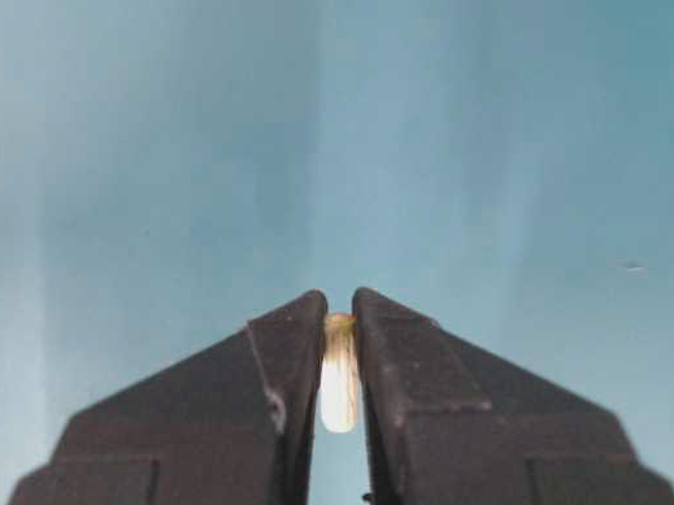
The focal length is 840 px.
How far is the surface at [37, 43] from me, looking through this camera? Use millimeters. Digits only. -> 194
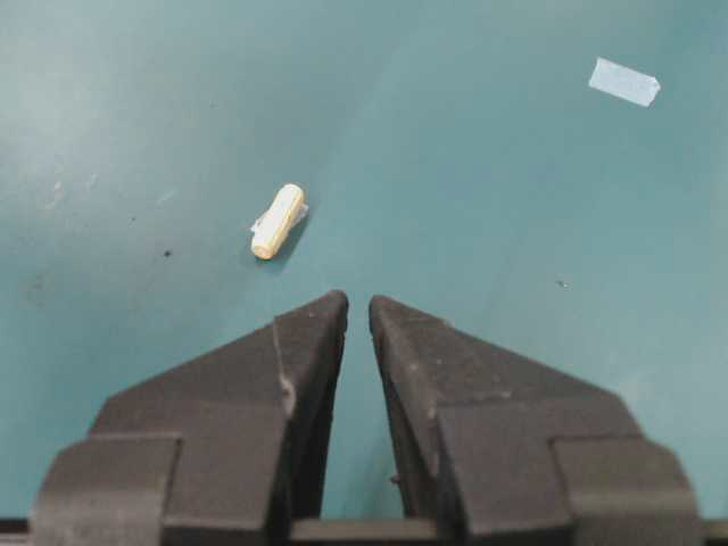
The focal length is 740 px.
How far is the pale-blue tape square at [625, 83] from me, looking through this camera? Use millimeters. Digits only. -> 279
